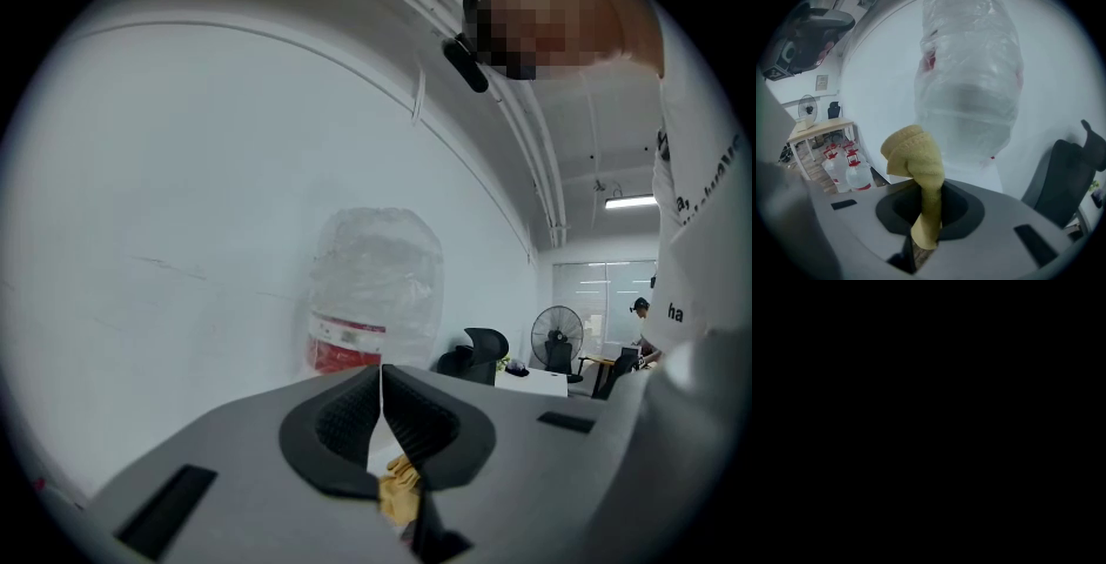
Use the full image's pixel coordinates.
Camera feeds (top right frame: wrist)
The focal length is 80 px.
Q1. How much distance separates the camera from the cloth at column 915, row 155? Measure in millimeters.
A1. The camera is separated from the cloth at column 915, row 155 by 83 millimeters.

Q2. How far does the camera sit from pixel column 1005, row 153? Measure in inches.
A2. Pixel column 1005, row 153 is at a depth of 11.2 inches.

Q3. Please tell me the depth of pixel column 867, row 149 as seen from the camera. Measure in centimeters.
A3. Pixel column 867, row 149 is at a depth of 100.2 centimeters.

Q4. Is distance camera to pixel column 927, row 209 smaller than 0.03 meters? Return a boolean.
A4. False

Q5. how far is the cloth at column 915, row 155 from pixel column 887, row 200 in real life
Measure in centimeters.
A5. Between pixel column 887, row 200 and the cloth at column 915, row 155, the distance is 4.8 centimeters.

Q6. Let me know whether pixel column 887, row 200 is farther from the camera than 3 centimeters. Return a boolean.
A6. True

